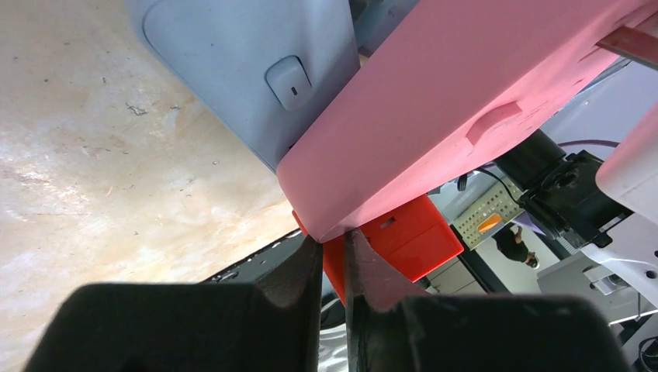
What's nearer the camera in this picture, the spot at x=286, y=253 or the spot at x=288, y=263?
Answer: the spot at x=288, y=263
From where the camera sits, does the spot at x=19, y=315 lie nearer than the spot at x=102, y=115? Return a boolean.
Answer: false
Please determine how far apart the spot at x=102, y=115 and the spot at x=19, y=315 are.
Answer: about 12.7cm
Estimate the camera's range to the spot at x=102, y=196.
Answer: about 12.5cm
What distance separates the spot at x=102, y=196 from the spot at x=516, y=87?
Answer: about 13.9cm
